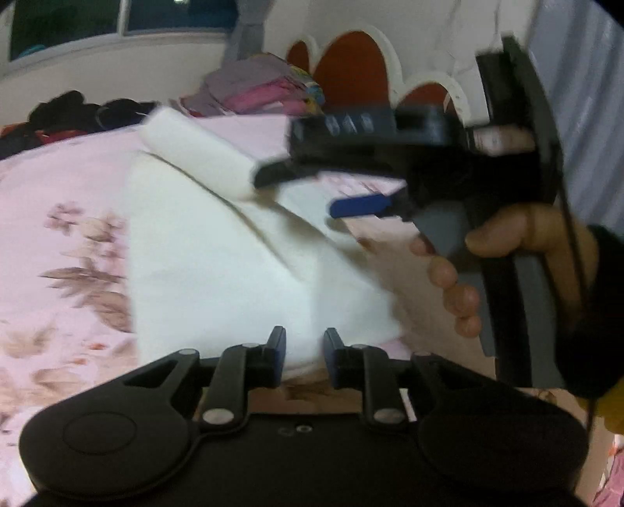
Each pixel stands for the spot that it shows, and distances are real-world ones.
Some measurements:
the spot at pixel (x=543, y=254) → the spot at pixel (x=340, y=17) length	1.92 m
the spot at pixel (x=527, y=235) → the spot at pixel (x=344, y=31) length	1.72 m
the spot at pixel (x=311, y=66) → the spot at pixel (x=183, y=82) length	0.86 m
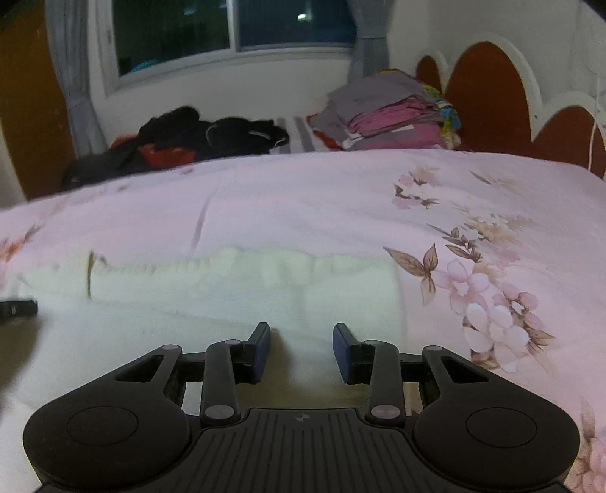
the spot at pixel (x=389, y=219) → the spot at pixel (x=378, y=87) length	1.32 m
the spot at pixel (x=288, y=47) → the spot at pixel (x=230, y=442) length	1.99 m
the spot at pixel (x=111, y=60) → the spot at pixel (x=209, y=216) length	2.03 m
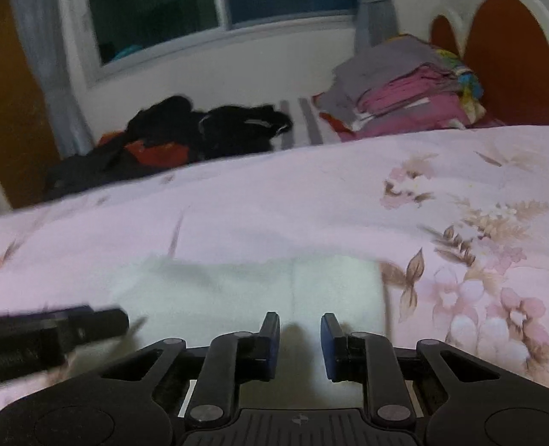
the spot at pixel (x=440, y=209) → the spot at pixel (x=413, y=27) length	1.80 m
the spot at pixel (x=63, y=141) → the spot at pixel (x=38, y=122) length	0.37 m
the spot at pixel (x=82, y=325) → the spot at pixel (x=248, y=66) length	1.86 m
